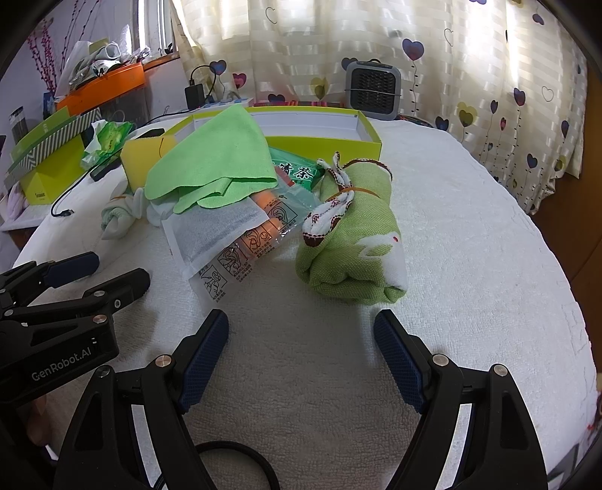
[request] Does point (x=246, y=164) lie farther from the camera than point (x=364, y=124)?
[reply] no
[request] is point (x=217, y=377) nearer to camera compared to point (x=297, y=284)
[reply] yes
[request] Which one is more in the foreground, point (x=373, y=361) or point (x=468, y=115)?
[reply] point (x=373, y=361)
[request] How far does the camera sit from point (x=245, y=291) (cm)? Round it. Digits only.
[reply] 13
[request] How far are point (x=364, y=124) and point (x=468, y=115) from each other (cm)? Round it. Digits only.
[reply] 49
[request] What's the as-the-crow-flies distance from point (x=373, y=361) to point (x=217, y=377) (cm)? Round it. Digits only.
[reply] 8
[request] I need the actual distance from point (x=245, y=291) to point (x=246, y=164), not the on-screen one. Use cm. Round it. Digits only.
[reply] 8
